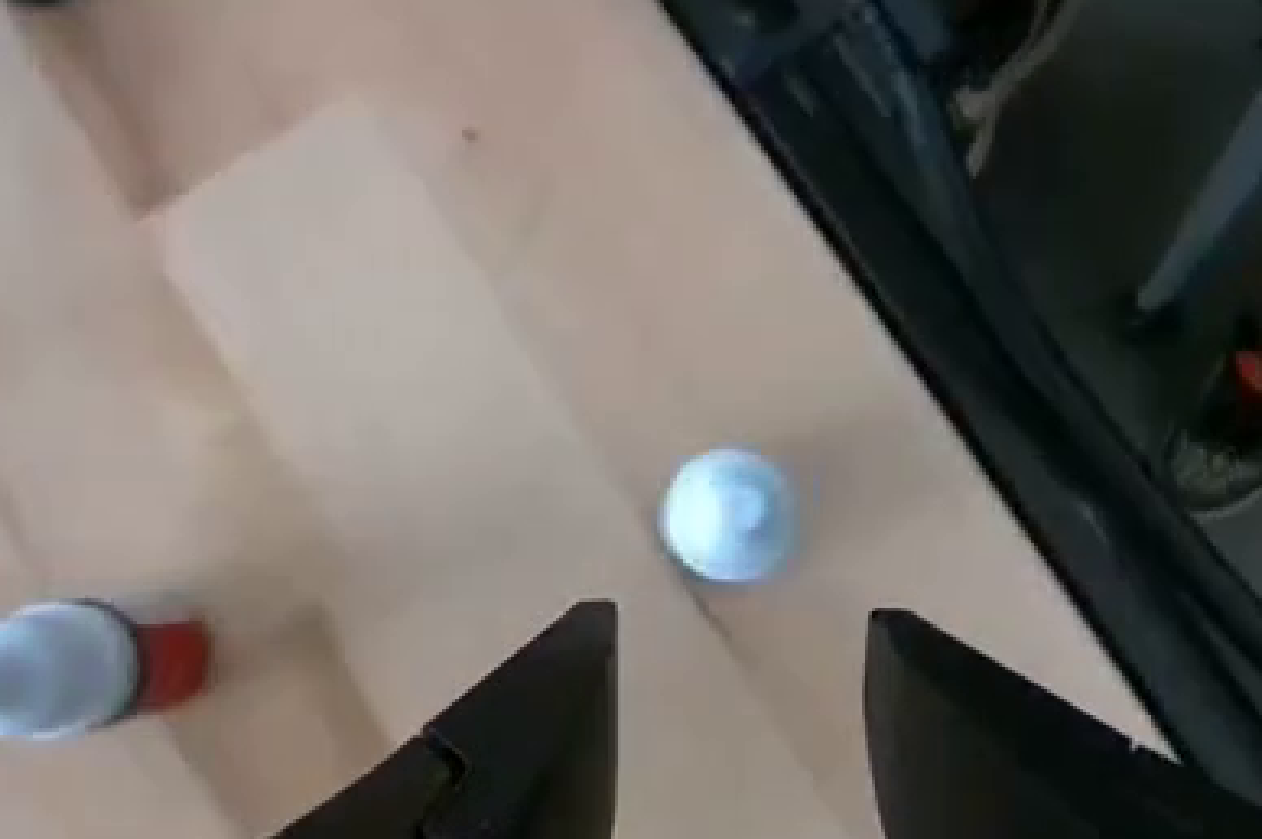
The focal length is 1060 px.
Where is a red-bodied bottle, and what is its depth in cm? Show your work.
Pixel: (56, 668)
Edges: (64, 603), (79, 736)
Size in the image = sqrt((79 - 64)^2 + (736 - 603)^2) = 134 px
Physical size ≈ 1.7 cm
Depth = focal length * physical size / size in the image = 1060 * 1.7 / 134 = 13.4 cm
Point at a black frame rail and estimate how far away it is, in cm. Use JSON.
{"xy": [983, 401], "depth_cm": 17.2}
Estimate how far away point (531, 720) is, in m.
0.077
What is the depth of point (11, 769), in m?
0.170
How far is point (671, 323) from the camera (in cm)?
17.5
